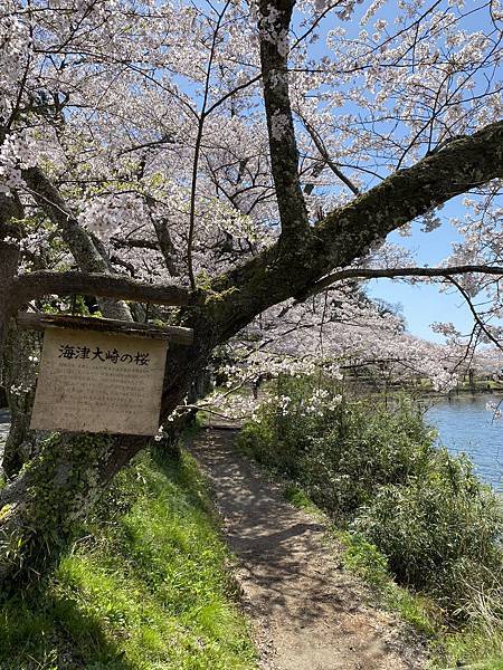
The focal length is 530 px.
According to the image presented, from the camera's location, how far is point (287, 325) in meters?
12.7

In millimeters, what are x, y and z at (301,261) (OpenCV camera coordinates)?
(288, -423, 3080)

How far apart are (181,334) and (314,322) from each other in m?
9.66

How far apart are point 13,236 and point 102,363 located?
1.43m

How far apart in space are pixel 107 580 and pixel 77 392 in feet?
5.17

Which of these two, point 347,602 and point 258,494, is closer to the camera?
point 347,602

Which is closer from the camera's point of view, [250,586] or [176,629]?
[176,629]

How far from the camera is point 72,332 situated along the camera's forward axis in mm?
2783

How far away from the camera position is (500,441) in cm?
1407

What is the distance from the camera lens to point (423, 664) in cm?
420

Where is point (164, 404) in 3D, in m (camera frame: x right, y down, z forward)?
(-0.51, 0.41, 3.13)

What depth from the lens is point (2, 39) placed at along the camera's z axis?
2.77m

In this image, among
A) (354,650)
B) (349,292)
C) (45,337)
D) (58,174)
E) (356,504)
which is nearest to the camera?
(45,337)

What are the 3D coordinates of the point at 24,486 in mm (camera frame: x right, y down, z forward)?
(-1296, 863, 3035)

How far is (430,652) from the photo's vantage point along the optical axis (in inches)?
174

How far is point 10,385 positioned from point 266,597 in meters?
3.13

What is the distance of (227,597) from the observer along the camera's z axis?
4848 millimetres

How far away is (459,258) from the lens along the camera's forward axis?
25.6 feet

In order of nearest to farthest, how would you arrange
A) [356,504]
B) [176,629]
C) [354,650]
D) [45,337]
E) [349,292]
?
[45,337] < [176,629] < [354,650] < [356,504] < [349,292]

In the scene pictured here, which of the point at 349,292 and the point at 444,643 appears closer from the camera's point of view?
the point at 444,643

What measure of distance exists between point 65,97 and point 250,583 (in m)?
5.97

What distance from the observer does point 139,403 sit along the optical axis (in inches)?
112

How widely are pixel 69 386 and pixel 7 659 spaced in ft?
4.23
